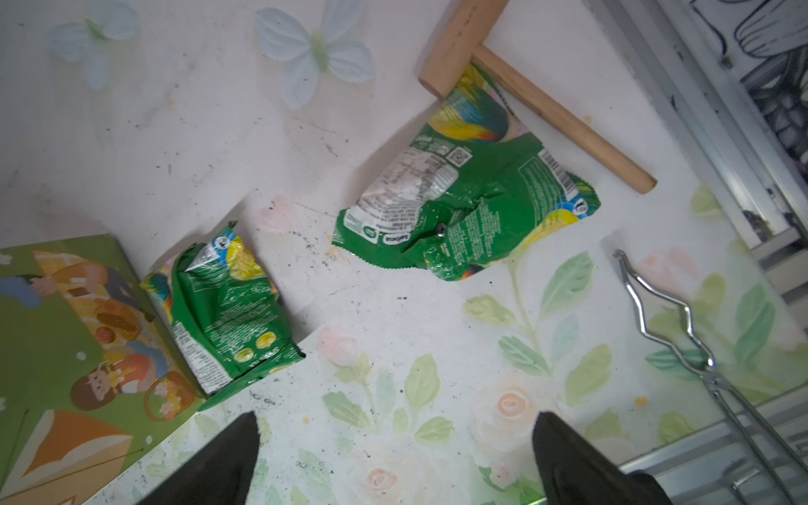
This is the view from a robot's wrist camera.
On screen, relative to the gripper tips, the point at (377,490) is lower.
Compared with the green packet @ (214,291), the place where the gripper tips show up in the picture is lower.
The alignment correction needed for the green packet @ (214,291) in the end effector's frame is 164 millimetres left and 49 millimetres down.
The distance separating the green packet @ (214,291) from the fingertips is 237 millimetres.
